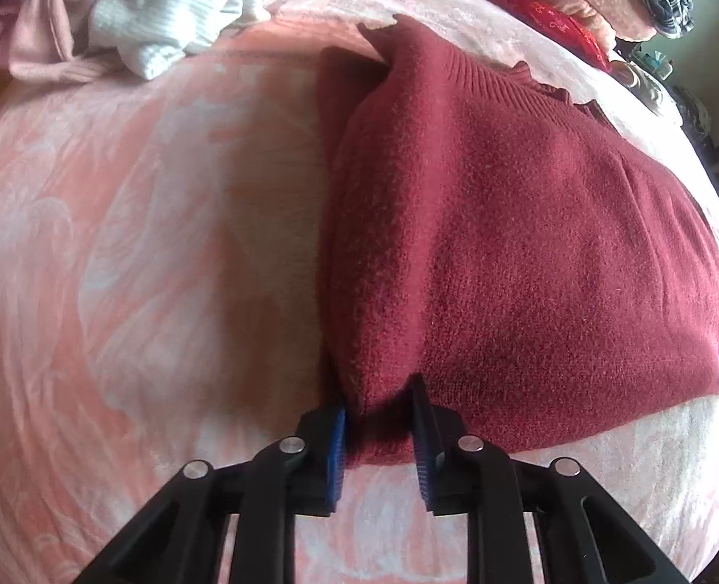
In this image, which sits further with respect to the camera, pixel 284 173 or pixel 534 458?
pixel 284 173

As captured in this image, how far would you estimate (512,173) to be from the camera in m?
0.156

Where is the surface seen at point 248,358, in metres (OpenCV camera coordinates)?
(-0.047, 0.028, 0.127)

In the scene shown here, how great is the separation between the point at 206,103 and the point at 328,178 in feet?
0.391

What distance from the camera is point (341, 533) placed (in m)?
0.107

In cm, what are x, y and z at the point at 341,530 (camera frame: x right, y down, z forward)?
(-0.9, 10.0, 10.8)

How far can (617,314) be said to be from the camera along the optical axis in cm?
14.0

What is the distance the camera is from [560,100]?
22.9cm

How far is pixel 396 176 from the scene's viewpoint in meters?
0.123

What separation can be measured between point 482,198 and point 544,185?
0.162ft

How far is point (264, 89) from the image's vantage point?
0.622ft

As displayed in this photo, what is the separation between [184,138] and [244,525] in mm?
206

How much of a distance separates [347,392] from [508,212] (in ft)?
0.383

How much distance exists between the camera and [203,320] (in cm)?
13.0

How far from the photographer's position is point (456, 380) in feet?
0.406

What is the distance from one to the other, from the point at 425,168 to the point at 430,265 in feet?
0.139

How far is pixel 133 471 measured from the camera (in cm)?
10.1

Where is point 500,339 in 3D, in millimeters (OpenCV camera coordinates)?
(60, 20, 128)

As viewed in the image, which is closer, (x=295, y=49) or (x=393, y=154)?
(x=393, y=154)

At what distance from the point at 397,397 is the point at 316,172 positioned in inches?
4.82

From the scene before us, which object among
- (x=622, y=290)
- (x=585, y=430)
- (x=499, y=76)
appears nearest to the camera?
(x=585, y=430)

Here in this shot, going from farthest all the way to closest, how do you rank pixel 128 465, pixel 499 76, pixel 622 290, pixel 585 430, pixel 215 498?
pixel 499 76, pixel 622 290, pixel 585 430, pixel 128 465, pixel 215 498

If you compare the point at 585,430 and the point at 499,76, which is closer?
the point at 585,430
